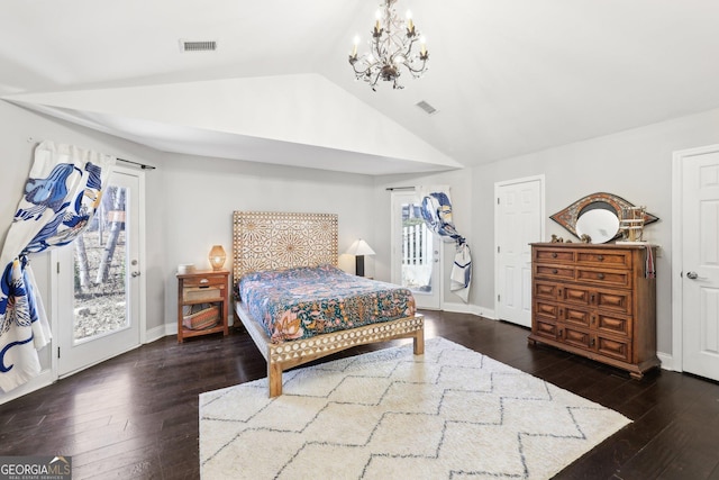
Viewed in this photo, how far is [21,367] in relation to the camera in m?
2.52

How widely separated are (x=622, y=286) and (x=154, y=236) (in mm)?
5483

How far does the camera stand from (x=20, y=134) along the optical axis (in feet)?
8.62

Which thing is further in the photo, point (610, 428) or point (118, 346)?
point (118, 346)

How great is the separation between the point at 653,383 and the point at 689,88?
2676mm

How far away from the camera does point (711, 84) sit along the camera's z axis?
2602 millimetres

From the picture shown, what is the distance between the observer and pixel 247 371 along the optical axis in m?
3.04

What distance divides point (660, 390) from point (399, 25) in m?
4.18

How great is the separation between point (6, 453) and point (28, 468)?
11.7 inches

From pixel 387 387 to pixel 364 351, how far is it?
2.88 feet

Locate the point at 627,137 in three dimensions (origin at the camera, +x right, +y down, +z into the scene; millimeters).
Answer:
(2970, -1133, 3355)

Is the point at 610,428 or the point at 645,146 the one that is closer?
the point at 610,428

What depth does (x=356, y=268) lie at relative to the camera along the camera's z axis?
17.8 ft

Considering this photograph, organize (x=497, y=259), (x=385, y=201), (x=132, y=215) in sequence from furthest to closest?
(x=385, y=201) → (x=497, y=259) → (x=132, y=215)

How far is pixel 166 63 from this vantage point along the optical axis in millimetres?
2740

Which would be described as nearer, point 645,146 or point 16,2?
point 16,2

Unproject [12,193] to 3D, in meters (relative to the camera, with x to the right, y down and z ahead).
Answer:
(-2.95, -0.39, 2.57)

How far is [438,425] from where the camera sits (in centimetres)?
214

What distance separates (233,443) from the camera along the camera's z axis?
6.47 feet

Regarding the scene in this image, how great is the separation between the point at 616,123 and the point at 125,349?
6152 mm

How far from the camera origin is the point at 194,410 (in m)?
2.36

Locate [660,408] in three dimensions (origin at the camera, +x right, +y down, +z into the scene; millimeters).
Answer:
(2350, 1318, 2367)

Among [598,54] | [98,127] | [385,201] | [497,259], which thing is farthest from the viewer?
[385,201]
